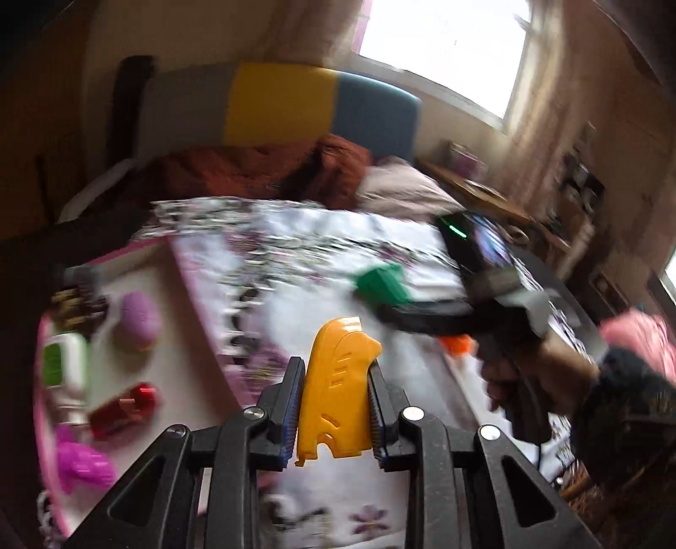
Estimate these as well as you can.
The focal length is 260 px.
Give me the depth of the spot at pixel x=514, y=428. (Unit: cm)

About 16.1 centimeters.

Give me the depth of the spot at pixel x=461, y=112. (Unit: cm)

About 107.5 centimeters.

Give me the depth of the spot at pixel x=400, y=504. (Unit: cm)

About 14.2 centimeters.

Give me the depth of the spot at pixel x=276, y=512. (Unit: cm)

About 12.5 centimeters.

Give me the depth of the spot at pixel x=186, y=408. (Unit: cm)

About 16.4 centimeters.

